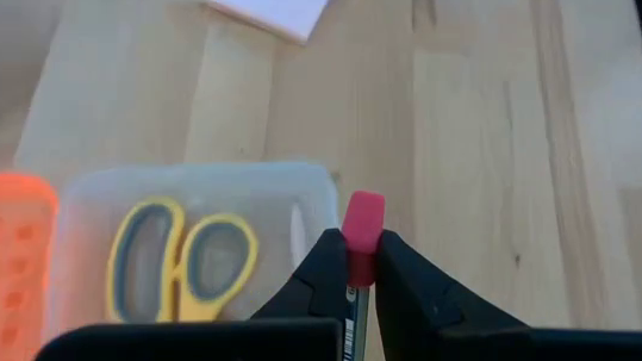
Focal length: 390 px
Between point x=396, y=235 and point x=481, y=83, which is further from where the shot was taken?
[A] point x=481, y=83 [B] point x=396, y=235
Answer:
[A]
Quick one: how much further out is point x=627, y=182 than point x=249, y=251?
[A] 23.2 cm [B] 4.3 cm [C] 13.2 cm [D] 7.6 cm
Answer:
[B]
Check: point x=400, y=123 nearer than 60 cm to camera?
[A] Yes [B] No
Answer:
[A]
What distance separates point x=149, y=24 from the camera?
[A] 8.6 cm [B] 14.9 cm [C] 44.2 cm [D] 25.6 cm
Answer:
[D]
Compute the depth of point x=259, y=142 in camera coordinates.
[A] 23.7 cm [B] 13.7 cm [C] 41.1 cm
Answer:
[A]
